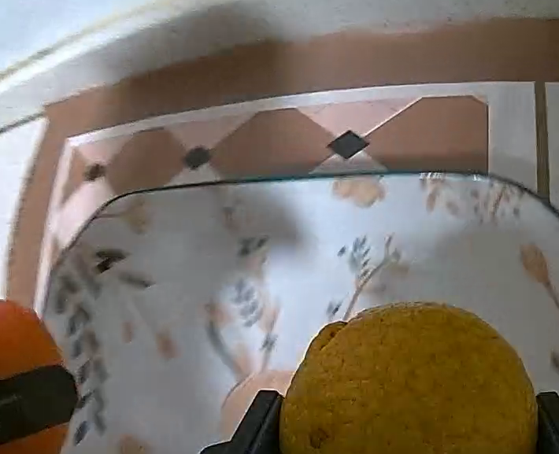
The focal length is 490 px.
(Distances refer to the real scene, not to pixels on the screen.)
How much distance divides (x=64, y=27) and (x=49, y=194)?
0.363ft

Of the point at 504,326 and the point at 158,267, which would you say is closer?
the point at 504,326

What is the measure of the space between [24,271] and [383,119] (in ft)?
0.843

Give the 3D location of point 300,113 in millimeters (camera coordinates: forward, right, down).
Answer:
(229, 8, -54)

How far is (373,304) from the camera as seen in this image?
0.180 metres

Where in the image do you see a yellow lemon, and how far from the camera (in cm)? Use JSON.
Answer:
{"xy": [409, 426], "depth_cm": 7.7}

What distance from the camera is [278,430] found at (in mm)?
100

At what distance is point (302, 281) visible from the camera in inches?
7.72

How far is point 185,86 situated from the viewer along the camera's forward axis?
27.1 cm

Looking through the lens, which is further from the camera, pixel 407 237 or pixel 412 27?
pixel 412 27

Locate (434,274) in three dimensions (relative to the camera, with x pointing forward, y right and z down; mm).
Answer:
(171, 56, 17)

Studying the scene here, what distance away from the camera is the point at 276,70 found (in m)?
0.243

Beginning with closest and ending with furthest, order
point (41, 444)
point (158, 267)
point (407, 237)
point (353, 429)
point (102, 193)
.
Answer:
point (353, 429) → point (41, 444) → point (407, 237) → point (158, 267) → point (102, 193)

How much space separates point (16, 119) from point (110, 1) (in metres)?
0.175

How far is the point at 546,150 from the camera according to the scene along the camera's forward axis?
0.171 m

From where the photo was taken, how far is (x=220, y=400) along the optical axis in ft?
0.662

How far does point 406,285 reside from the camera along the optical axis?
0.575ft

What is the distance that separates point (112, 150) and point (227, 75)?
0.088m
